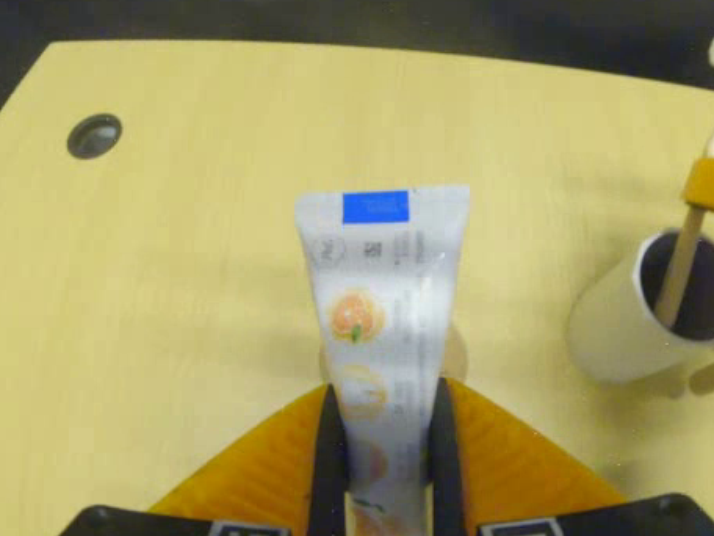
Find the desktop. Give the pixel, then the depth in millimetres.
(119, 306), 344 millimeters
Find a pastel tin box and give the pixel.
no pastel tin box in this image
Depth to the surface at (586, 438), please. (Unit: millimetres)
291
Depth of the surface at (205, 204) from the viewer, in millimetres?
378
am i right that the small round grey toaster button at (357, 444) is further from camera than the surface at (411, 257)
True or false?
not visible
